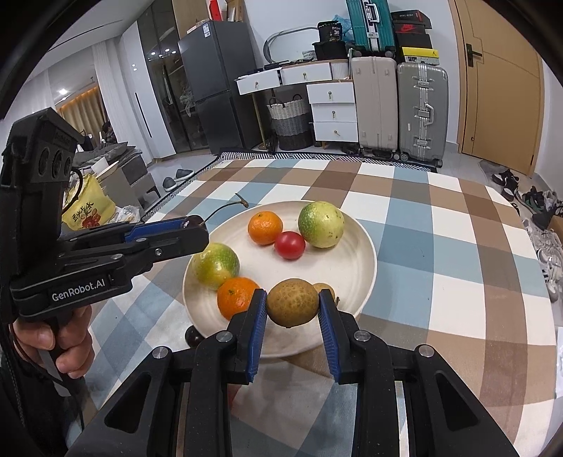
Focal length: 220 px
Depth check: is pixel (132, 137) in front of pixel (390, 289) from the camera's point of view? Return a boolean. False
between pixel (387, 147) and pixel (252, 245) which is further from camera pixel (387, 147)
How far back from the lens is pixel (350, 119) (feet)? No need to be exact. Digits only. 5
